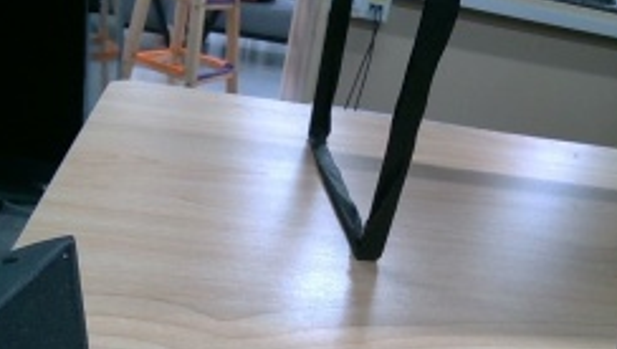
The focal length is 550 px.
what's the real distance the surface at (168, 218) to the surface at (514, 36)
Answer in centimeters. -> 163.4 cm
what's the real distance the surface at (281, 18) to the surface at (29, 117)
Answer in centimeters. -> 248.4 cm
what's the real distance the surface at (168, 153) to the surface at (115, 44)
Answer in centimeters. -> 169.3 cm
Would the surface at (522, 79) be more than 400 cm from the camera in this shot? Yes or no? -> no
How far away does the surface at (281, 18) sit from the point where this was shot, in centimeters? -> 356.6 cm
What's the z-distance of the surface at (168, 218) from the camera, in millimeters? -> 281 mm
